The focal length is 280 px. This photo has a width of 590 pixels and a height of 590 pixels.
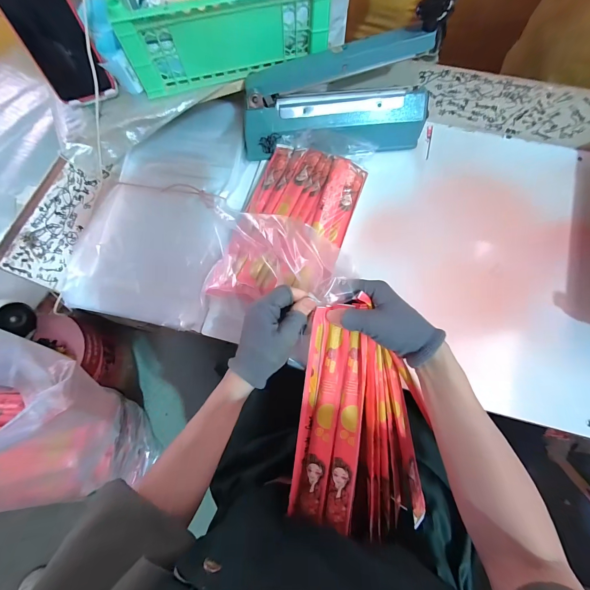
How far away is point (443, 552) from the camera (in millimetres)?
368

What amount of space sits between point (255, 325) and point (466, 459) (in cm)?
24.8

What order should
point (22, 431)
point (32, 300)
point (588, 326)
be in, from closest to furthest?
point (22, 431), point (588, 326), point (32, 300)

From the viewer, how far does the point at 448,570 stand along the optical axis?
1.162 ft

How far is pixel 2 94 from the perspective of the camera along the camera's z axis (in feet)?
2.214

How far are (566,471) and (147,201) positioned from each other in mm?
1264

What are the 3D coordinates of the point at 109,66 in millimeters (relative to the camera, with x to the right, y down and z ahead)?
(-257, -318, 386)

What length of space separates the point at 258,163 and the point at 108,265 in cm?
30.9

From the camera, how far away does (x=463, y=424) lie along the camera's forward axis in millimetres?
271

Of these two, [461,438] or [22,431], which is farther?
[22,431]

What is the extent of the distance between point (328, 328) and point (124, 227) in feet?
1.258

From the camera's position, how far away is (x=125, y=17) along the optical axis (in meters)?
0.335

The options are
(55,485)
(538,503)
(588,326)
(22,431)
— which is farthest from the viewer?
(55,485)

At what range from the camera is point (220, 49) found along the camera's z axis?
399mm

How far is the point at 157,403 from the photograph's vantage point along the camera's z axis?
33.67 inches

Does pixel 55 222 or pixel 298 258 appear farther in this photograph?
pixel 55 222

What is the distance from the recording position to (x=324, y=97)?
0.447m

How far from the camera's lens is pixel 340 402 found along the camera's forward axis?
0.320 m

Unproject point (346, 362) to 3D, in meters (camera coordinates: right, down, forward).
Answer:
(0.059, 0.077, 0.318)

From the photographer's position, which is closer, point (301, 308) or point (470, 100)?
point (301, 308)

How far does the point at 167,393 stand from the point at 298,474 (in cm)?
66.8

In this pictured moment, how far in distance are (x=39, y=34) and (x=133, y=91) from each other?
109 mm

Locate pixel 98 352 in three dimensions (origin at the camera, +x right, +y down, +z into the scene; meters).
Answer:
(-0.495, 0.146, 0.701)
